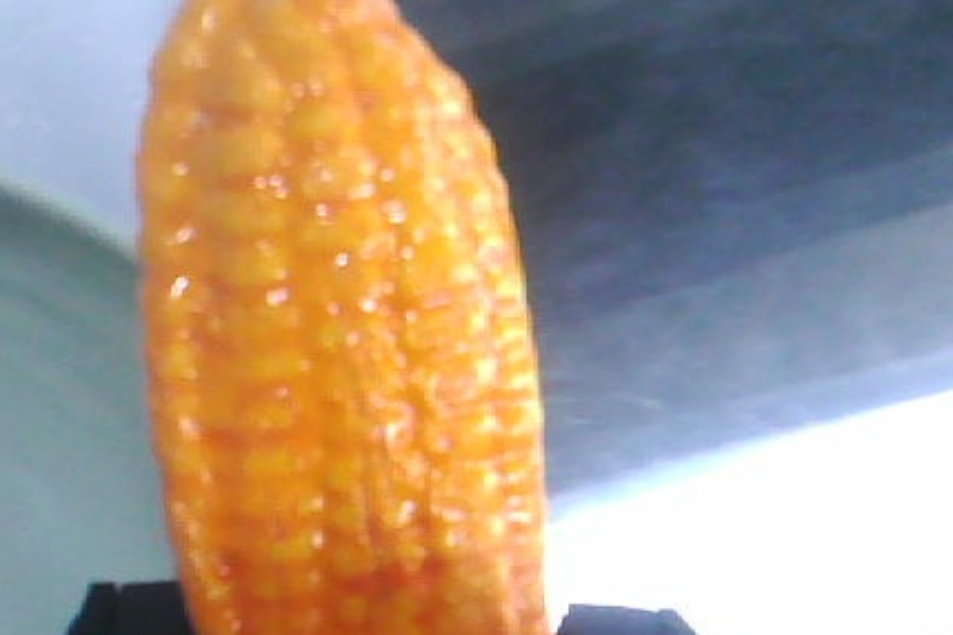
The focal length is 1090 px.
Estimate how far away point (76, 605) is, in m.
0.186
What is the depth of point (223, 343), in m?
0.089
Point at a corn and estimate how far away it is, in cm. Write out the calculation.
Pixel: (340, 360)
Endpoints: (150, 382), (534, 355)
Size in the image = √((534 - 150)² + (382 - 355)²) = 385 px
Real size ≈ 3.3 cm
Depth = focal length × real size / size in the image = 1090 × 3.3 / 385 = 9.3 cm
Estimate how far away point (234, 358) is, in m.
0.089
